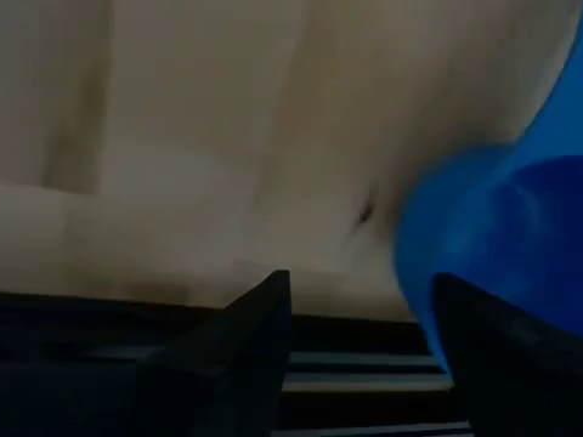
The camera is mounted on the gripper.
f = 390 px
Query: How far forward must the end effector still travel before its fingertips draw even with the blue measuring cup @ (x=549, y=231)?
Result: Around 4.7 cm
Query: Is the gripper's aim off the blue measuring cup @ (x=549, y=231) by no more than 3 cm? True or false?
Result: False
